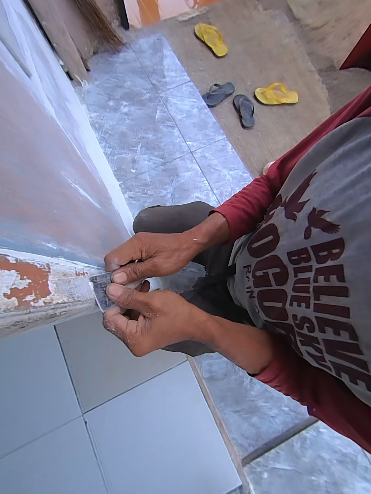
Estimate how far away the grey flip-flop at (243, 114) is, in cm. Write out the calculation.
Opposite edges: (238, 94), (252, 128)
Actual size ≈ 20.2 cm
Apparent size = sqrt((252 - 238)^2 + (128 - 94)^2) = 37 px
Focal length ≈ 190 px
Depth = focal length * actual size / apparent size = 190 * 20.2 / 37 = 103.7 cm
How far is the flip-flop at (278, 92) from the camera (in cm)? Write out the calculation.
Opposite edges: (254, 96), (297, 94)
Actual size ≈ 24.2 cm
Apparent size = sqrt((297 - 254)^2 + (96 - 94)^2) = 43 px
Depth = focal length * actual size / apparent size = 190 * 24.2 / 43 = 106.9 cm
